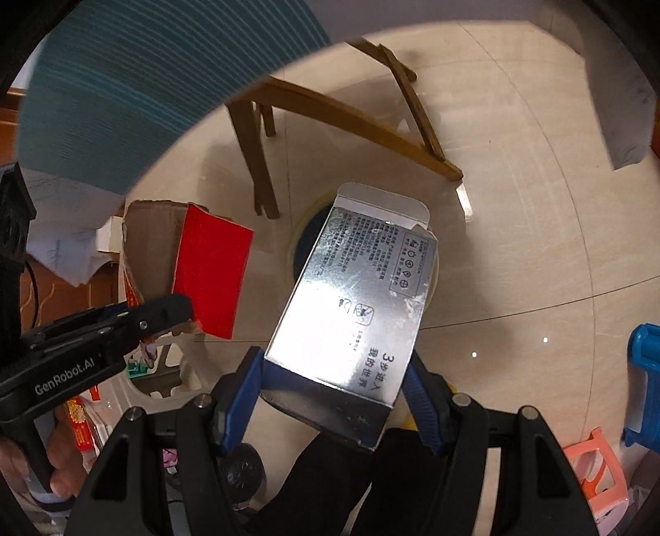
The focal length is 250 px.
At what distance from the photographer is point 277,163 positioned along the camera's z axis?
70.3 cm

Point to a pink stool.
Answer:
(594, 466)

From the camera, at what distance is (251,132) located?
304 mm

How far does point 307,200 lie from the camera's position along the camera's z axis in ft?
2.15

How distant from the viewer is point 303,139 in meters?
0.67

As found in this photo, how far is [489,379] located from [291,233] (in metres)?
0.62

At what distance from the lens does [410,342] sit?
0.332 ft

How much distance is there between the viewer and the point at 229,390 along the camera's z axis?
3.05 inches

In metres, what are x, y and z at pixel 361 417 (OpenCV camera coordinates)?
(0.012, 0.053, 0.090)

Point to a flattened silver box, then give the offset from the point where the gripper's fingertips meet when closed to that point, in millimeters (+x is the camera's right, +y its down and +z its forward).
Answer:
(358, 297), offset (11, -30, -16)

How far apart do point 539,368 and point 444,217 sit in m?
0.41

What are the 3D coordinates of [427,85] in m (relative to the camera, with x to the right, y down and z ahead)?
(0.277, -0.570, 0.516)

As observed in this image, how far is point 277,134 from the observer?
0.71 m

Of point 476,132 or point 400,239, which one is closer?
point 400,239

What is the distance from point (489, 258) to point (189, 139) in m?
1.36

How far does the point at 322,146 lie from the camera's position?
642mm

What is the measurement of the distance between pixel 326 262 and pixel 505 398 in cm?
57.3

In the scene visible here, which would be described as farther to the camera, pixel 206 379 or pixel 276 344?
pixel 206 379

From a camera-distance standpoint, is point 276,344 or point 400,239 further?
point 400,239
